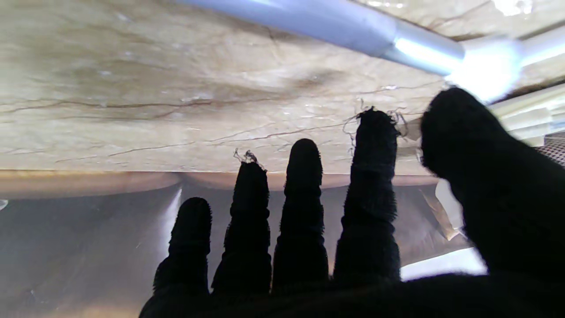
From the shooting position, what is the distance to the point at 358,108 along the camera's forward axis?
7.26 inches

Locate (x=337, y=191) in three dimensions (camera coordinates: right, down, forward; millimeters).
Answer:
(122, 74, 536)

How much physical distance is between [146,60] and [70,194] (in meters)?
0.32

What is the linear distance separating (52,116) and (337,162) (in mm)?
334

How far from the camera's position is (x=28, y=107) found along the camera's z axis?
153mm

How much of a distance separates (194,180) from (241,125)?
0.24 m

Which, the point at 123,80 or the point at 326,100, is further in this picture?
the point at 326,100

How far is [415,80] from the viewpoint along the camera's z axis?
0.15 m

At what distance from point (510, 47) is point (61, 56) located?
212 millimetres

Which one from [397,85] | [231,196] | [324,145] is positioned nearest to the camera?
[397,85]

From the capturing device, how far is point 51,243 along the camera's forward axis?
299 millimetres

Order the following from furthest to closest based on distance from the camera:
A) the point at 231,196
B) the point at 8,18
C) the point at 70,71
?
the point at 231,196
the point at 70,71
the point at 8,18

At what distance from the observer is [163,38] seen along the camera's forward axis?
101mm

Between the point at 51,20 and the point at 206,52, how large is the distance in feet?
0.19

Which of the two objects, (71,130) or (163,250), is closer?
(71,130)

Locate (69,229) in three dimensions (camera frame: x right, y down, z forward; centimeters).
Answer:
(-28.0, 9.4, 31.2)

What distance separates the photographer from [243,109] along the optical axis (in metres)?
0.17

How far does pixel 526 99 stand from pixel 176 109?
246 millimetres

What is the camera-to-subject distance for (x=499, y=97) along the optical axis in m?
0.17

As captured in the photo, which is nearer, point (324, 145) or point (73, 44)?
point (73, 44)

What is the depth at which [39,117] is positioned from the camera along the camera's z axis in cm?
16.9

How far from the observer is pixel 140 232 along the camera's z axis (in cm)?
34.6

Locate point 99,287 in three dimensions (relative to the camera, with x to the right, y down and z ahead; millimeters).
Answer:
(-232, 164, 302)
